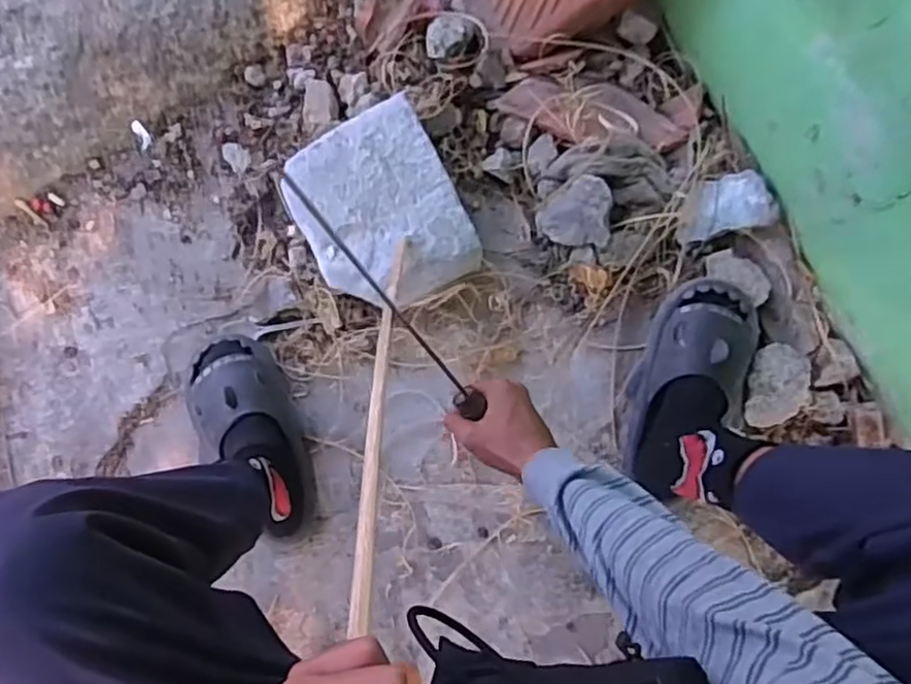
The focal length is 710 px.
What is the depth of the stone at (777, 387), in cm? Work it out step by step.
Edges: (772, 342), (772, 429)
Real size: about 11.0 cm
Size in the image = 429 - 342 = 87 px
Distance from the camera = focal length * real size / size in the image = 710 * 11.0 / 87 = 89.8 cm
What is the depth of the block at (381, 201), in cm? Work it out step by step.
Edges: (334, 128), (425, 300)
Real size: about 24.7 cm
Size in the image = sqrt((425 - 334)^2 + (300 - 128)^2) = 195 px
Distance from the camera = focal length * real size / size in the image = 710 * 24.7 / 195 = 89.9 cm
